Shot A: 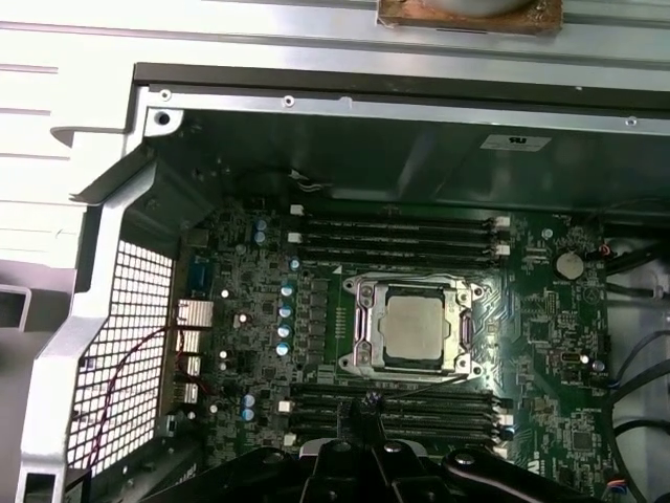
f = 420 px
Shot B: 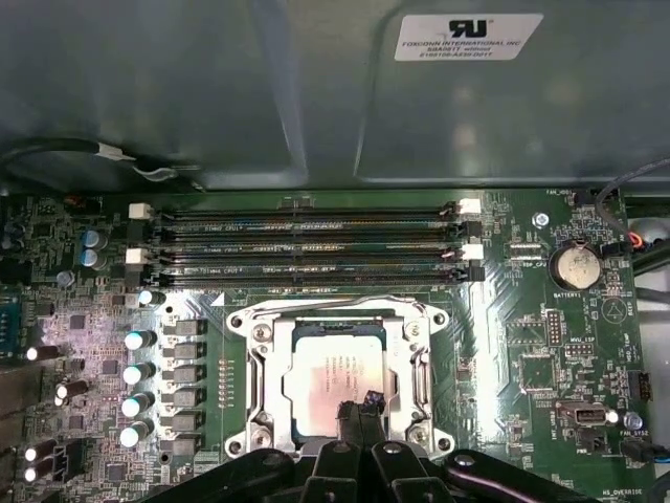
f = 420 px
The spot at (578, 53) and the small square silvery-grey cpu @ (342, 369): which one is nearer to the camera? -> The spot at (578, 53).
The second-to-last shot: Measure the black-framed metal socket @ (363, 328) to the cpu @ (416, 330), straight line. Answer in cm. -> Around 3.7 cm.
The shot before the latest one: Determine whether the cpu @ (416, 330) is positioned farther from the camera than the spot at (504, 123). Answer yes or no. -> Yes.
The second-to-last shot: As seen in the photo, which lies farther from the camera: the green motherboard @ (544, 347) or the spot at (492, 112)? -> The green motherboard @ (544, 347).
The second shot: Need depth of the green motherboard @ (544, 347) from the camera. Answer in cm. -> Around 19.5 cm.
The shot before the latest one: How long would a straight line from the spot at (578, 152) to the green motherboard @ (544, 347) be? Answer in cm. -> Around 15.5 cm.
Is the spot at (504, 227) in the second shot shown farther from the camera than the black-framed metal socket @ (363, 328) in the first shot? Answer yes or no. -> No.
